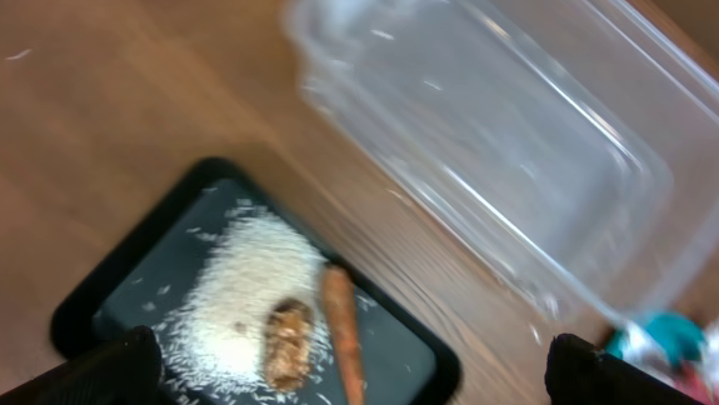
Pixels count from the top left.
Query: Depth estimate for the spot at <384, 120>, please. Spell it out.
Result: Thirty-seven centimetres
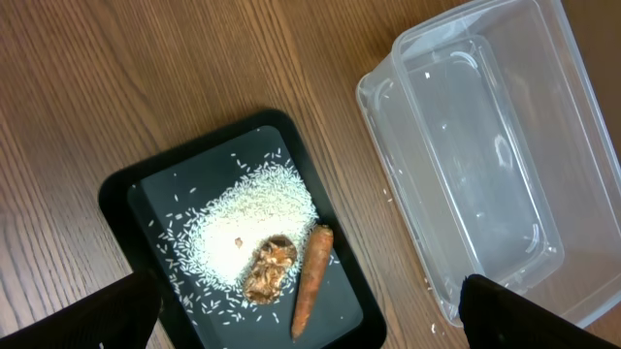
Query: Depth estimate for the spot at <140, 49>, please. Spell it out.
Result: Thirty-one centimetres
